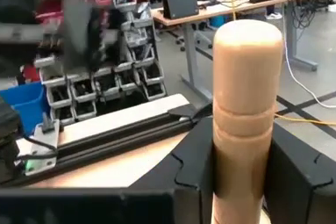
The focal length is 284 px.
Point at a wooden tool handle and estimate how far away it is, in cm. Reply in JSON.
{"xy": [247, 106], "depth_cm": 7.4}
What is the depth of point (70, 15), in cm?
20.4
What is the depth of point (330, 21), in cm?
443.0
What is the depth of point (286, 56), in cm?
301.3
